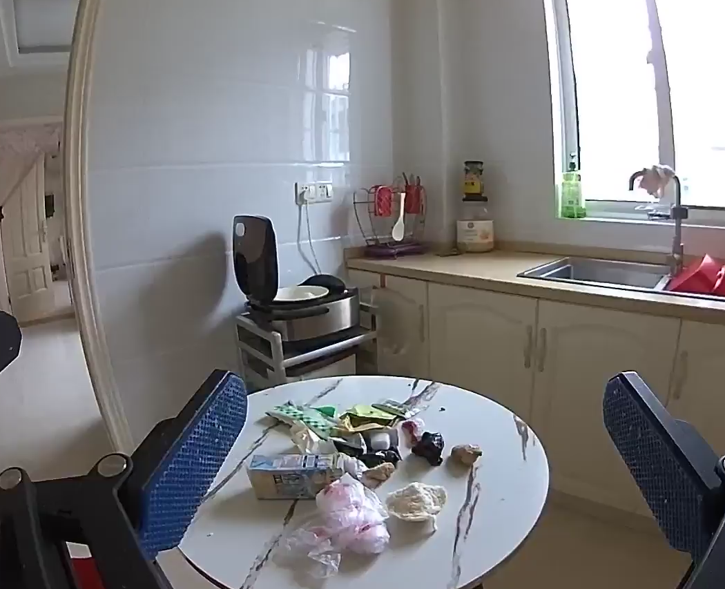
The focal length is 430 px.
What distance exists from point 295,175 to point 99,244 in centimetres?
74.6

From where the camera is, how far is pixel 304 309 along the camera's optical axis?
1.27m

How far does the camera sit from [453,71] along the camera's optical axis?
1639 mm

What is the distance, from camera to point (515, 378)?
4.005ft

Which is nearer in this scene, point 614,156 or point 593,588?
point 593,588

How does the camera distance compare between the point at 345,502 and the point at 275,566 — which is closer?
the point at 275,566

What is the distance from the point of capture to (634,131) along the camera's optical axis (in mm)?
1310

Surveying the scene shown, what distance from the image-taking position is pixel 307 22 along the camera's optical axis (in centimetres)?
139.2

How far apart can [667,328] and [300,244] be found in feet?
4.07

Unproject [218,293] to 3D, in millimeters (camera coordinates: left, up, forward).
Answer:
(488, -2, 1379)

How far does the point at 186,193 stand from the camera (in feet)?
4.10

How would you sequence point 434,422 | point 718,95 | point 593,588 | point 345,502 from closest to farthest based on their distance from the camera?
1. point 345,502
2. point 434,422
3. point 593,588
4. point 718,95

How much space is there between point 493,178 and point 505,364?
865mm

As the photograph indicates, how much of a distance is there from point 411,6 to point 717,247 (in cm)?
165.9

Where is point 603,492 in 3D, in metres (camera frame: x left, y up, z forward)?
(-0.711, -0.636, 1.052)

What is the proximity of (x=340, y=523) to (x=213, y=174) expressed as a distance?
1.18 metres

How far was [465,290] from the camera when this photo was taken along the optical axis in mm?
1301

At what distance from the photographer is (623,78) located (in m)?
1.29

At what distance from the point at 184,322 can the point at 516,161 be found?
1415mm

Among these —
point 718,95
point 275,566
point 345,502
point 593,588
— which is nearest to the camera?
point 275,566

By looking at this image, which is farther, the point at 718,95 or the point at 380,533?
the point at 718,95

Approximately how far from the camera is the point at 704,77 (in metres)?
1.05

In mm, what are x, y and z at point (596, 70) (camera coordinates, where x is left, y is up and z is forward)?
(-939, 914, 1365)
